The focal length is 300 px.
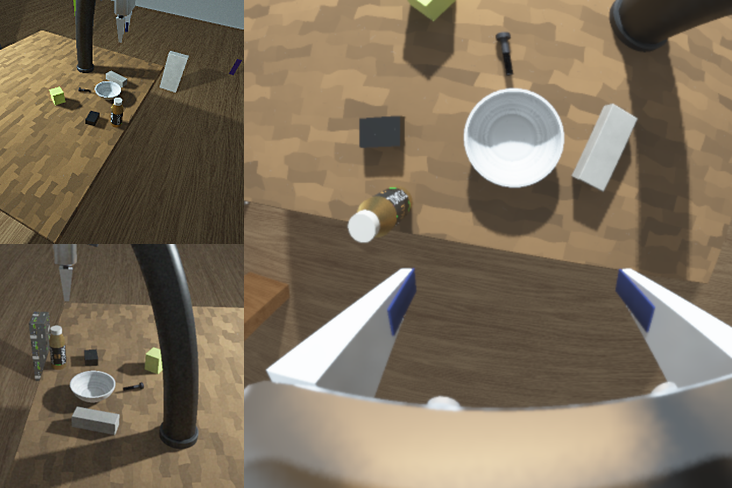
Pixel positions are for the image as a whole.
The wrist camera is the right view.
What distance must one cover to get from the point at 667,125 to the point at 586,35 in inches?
6.63

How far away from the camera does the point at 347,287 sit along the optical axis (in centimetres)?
146.7

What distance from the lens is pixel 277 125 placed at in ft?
1.172

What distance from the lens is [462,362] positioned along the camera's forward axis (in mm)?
1622

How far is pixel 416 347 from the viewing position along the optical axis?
5.217 ft

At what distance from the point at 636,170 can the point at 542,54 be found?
0.664ft

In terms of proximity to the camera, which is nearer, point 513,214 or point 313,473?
point 313,473

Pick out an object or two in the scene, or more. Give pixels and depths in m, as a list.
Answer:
- bolt (505, 50): 0.317 m
- bottle (380, 213): 0.301 m
- bowl (513, 138): 0.365 m
- block (604, 147): 0.339 m

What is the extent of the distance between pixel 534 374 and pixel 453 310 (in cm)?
63.5

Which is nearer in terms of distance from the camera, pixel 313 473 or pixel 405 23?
pixel 313 473

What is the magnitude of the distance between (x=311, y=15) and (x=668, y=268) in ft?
2.235

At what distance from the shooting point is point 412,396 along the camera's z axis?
173.8 cm

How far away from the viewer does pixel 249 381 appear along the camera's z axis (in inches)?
72.08

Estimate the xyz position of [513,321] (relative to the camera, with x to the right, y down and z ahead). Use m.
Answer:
(0.131, 0.402, 1.520)

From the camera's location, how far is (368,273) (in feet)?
4.710

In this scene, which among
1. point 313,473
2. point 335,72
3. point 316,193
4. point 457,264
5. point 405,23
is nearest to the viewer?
point 313,473

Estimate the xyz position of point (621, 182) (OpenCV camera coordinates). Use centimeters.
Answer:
(18.6, -8.4, 38.6)

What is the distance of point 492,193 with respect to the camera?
0.394 metres
